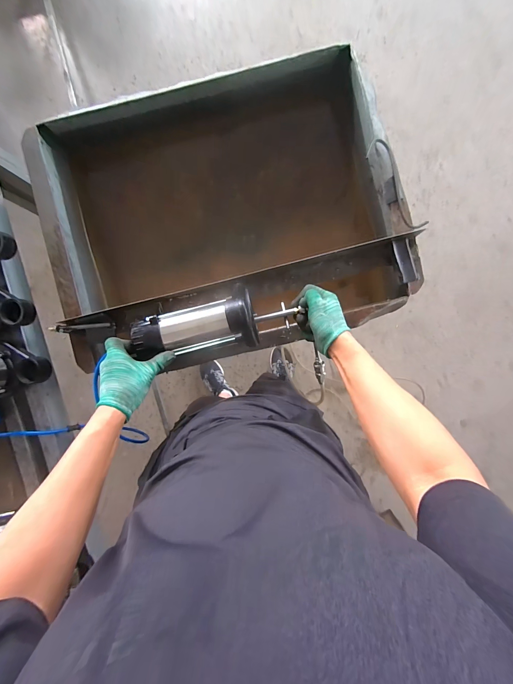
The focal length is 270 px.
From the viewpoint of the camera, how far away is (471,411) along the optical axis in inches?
56.15

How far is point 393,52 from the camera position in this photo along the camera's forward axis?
1.353 meters

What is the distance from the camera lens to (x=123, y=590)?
200 millimetres

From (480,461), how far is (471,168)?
149.6 cm

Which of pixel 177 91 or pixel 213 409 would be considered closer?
pixel 213 409

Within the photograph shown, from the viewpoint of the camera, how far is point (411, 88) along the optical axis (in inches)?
53.48

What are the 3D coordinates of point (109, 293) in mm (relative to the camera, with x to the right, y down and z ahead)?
(-384, -129, 712)

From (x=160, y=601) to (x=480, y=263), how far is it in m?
1.775

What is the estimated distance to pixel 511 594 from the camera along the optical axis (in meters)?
0.179

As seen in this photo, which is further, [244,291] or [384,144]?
[384,144]

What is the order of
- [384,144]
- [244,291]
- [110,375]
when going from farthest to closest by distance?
[384,144] → [244,291] → [110,375]

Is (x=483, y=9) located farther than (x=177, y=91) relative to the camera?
Yes

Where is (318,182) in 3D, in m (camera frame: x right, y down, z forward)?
(0.173, -0.445, 0.755)

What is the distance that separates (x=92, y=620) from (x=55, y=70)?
2.204m

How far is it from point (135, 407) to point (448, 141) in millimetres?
1854

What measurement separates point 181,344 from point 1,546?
33.5cm

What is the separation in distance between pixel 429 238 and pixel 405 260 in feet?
3.396

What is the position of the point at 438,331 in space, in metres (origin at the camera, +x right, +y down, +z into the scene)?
(0.916, -0.058, 1.384)

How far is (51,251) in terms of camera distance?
1.971ft

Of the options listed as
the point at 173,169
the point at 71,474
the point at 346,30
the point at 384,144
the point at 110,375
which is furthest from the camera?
the point at 346,30

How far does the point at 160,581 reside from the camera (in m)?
0.205

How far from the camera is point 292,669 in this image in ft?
0.465

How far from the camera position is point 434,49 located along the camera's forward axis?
1370 mm
